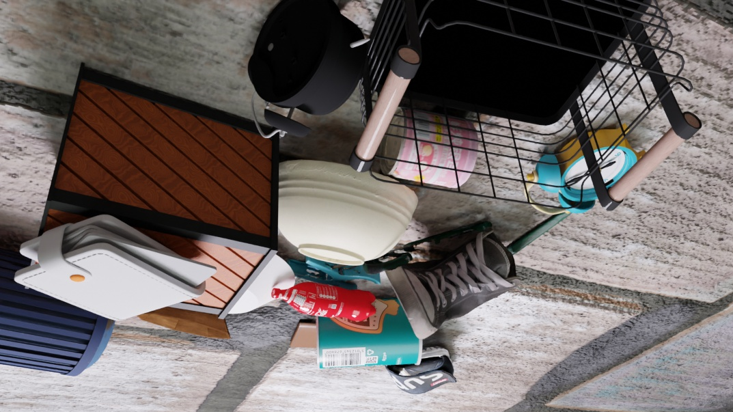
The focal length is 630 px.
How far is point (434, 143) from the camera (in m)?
0.560
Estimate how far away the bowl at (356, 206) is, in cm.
62.9
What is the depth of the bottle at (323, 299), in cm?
80.9
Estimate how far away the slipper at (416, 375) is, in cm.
106.0
